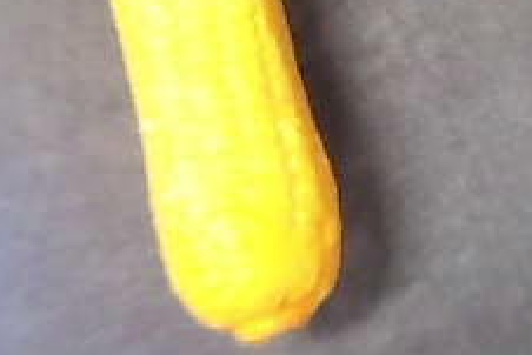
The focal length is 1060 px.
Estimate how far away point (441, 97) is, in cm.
25.6
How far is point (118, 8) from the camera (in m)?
0.246
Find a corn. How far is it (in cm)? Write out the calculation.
Location: (215, 74)
Edge pixels: (127, 84), (292, 47)
Size in the image = sqrt((292 - 127)^2 + (84 - 47)^2) = 169 px
Physical size: about 3.9 cm
Depth = focal length * physical size / size in the image = 1060 * 3.9 / 169 = 24.5 cm
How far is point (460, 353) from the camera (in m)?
0.246
